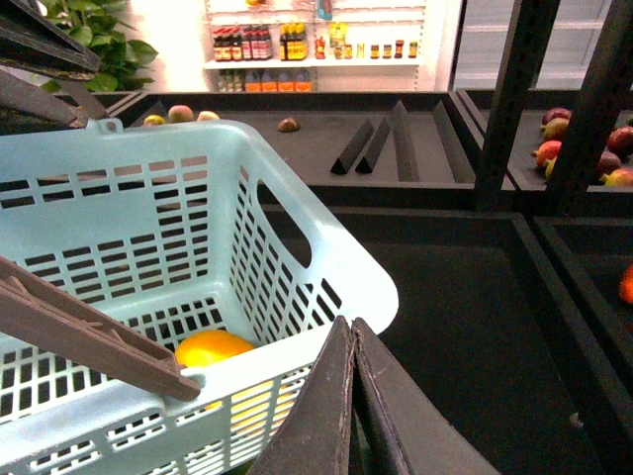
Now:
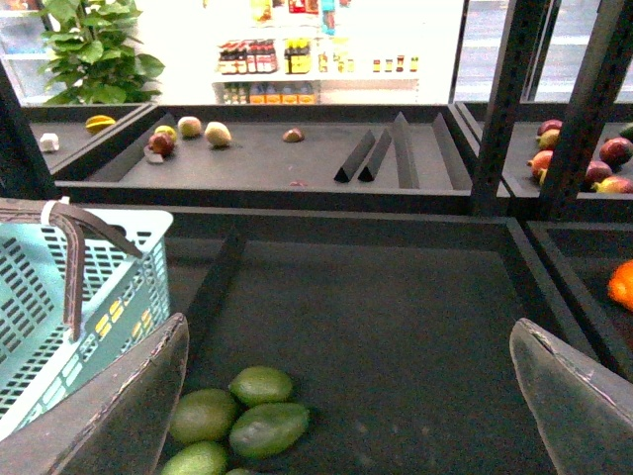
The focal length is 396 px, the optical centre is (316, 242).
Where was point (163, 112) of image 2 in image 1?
[153, 100]
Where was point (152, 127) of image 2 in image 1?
[142, 116]
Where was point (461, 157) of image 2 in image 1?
[463, 148]
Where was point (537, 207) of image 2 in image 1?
[544, 201]
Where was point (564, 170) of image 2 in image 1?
[574, 163]
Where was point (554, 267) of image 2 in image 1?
[563, 267]
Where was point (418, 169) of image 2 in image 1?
[418, 160]
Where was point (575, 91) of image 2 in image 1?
[587, 79]
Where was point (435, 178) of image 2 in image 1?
[436, 170]
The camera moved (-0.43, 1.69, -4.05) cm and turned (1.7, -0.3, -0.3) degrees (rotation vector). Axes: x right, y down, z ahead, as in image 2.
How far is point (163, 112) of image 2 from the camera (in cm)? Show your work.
Same point in image 1: (153, 100)
Lens distortion: small
Corrected for the turn = (153, 100) rotated by (-1.7, 0.3, 0.3) degrees = (158, 113)
Shift in x = 158 - 163 = -5 px, too small to triangulate
Estimated depth ≈ 161.7 cm
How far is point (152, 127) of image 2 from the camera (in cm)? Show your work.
Same point in image 1: (142, 116)
Lens distortion: small
Corrected for the turn = (142, 116) rotated by (-1.7, 0.3, 0.3) degrees = (147, 128)
Shift in x = 147 - 152 = -5 px, too small to triangulate
Estimated depth ≈ 152.5 cm
